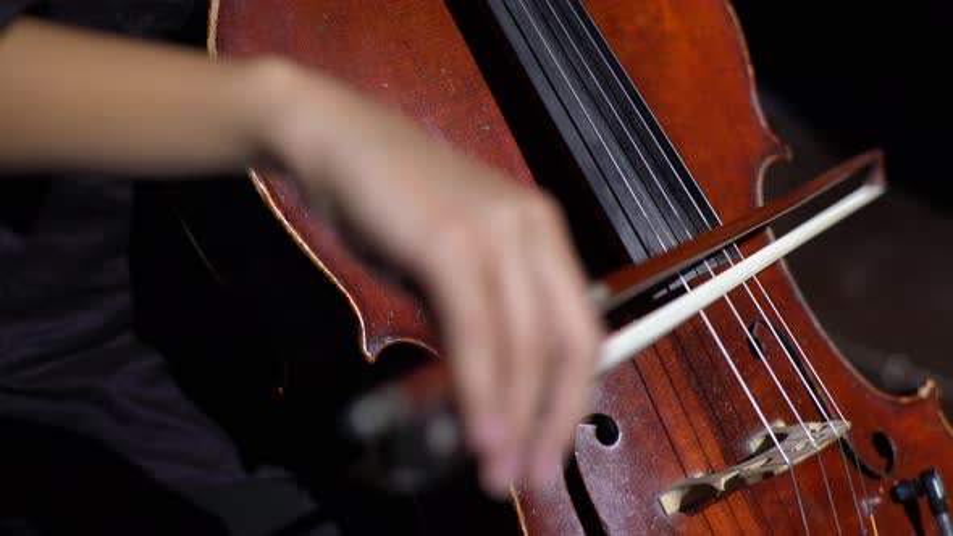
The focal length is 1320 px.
how big is the cello bridge lengthwise Answer: About 8.6 centimeters
